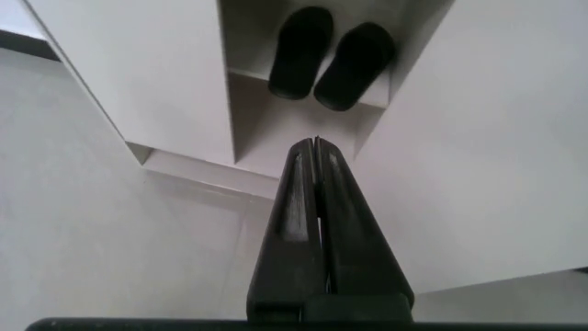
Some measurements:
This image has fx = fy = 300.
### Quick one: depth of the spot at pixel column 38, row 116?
92.1 cm

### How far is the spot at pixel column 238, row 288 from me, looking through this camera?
80.3 cm

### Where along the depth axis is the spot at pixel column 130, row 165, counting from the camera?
88.5 cm

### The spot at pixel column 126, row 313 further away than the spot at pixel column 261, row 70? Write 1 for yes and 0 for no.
1

